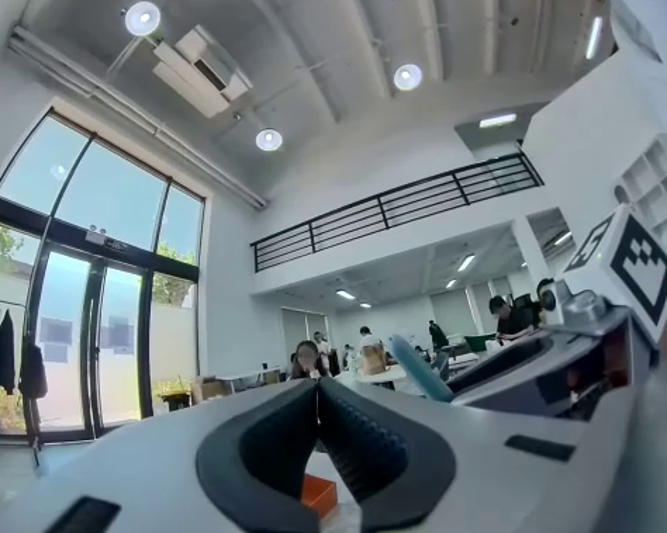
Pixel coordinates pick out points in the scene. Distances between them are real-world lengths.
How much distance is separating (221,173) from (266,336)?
11.826 ft

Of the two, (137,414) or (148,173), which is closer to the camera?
(137,414)

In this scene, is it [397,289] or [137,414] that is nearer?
[137,414]

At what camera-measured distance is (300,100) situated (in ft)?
12.712

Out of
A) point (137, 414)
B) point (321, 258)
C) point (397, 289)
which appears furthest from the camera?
point (397, 289)

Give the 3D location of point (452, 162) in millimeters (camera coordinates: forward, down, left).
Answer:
(3552, -1956, -2232)

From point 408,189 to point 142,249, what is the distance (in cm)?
457.3

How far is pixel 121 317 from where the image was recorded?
202.9 cm

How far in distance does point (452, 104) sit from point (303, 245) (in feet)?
14.801

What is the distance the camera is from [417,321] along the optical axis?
686.9 centimetres

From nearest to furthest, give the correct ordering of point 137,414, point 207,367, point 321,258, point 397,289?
point 137,414 → point 207,367 → point 321,258 → point 397,289

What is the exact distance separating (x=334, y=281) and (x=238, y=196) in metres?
3.045

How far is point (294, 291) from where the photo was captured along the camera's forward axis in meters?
5.423

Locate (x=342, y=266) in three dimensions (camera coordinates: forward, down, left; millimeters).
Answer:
(3706, -3, -160)

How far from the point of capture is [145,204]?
2.731m

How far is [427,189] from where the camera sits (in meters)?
3.605

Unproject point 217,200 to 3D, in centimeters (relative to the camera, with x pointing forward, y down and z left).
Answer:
(399.7, -141.9, 240.2)

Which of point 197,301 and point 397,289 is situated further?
point 397,289

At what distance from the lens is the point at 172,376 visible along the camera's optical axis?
8.028ft

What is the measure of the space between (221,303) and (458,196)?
180.60 inches

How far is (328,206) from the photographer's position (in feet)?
13.959

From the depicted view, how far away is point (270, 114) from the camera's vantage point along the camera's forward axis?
156.63 inches

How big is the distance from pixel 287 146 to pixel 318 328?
539.8 cm
